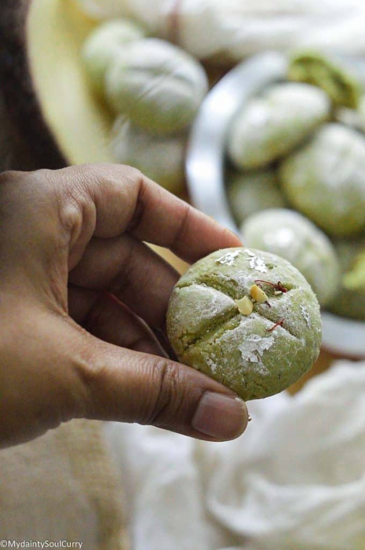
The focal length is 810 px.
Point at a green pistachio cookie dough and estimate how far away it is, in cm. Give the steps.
Pixel: (245, 320)
Edge pixels: (178, 282), (314, 360)
Span in the image = sqrt((314 - 178)^2 + (360 - 282)^2) = 157 px
Physical span: about 5.0 cm
Distance from the camera = focal length * physical span / span in the image = 810 * 5.0 / 157 = 25.8 cm
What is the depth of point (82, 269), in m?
0.30
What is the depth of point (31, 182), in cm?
26.0
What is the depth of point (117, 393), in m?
0.25
